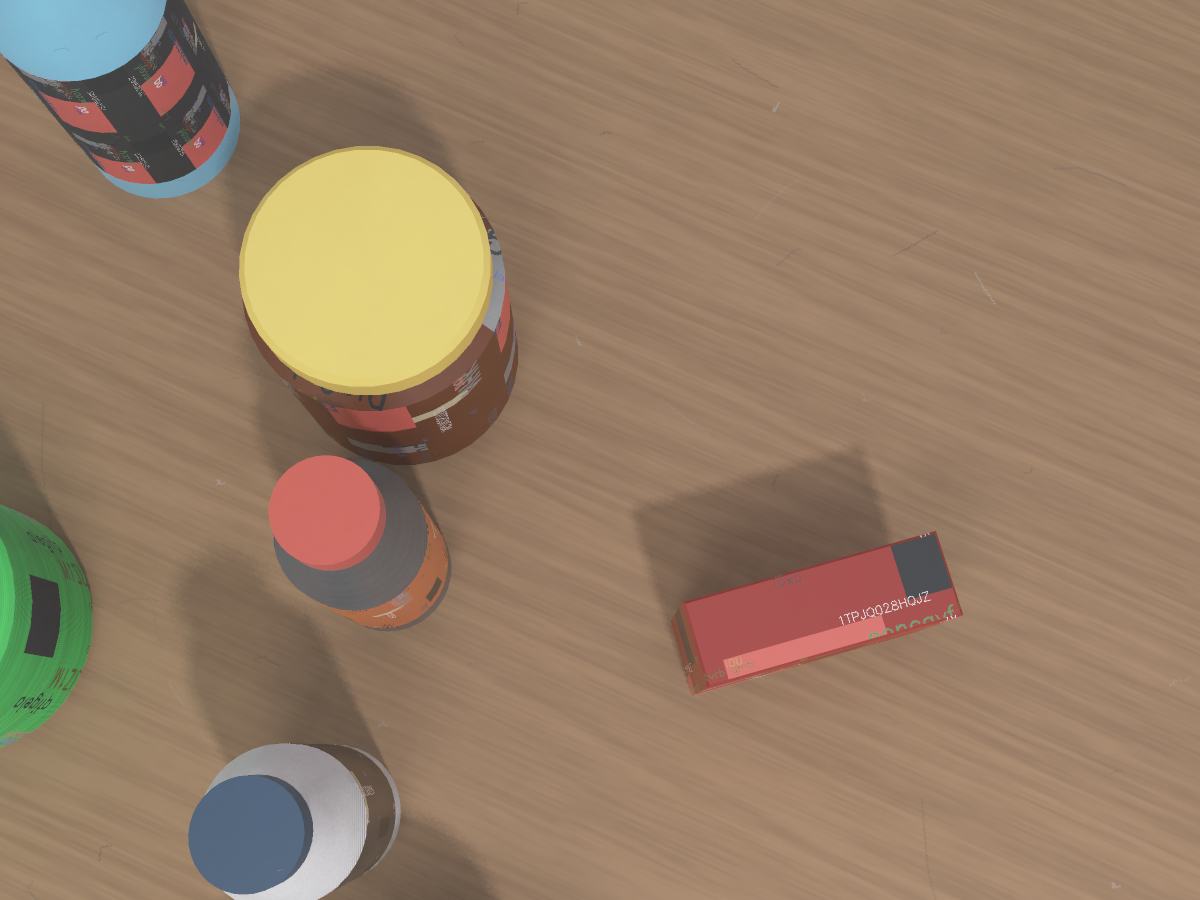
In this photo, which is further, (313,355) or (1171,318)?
(1171,318)

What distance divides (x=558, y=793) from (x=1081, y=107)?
0.323m

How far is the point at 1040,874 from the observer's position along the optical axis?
1.736 feet

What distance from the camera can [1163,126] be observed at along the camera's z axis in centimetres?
58.3

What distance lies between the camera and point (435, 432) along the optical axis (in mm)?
508

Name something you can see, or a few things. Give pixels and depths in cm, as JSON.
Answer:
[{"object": "box", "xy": [814, 613], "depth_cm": 47.4}, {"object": "bottle", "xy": [294, 821], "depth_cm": 39.6}]

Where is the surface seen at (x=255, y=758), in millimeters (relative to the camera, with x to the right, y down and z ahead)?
(-97, 87, 432)

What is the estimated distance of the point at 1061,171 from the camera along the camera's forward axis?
0.579m

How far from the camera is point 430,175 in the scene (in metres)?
0.455

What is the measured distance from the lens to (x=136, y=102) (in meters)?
0.498

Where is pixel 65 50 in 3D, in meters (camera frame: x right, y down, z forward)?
(-0.159, -0.119, 0.456)

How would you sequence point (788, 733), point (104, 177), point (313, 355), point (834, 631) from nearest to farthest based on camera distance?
point (313, 355) → point (834, 631) → point (788, 733) → point (104, 177)

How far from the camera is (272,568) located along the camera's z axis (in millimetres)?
548

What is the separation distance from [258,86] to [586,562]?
0.221 metres

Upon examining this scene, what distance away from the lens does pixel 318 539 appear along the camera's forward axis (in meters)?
0.411

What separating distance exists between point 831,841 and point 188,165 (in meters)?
0.332

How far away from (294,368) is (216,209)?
153 millimetres

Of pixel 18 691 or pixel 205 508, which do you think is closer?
pixel 18 691
